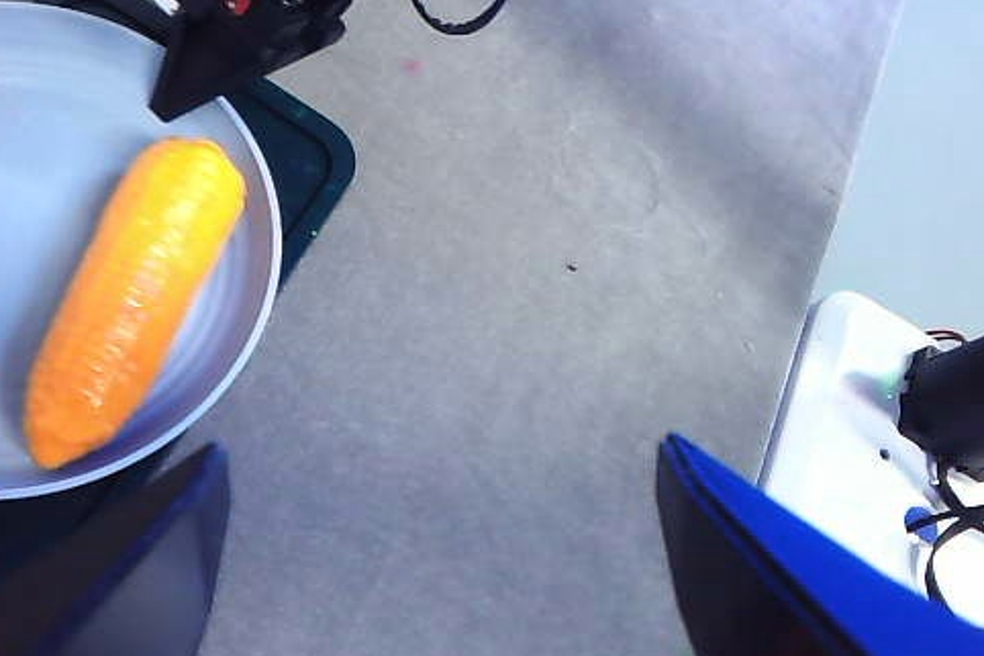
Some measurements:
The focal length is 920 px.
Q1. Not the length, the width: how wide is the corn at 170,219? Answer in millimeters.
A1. Just about 44 mm.

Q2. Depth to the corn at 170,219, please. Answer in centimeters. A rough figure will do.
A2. The camera is 37 cm from the corn at 170,219.

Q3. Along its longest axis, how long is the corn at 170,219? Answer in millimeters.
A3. It's about 140 mm long.

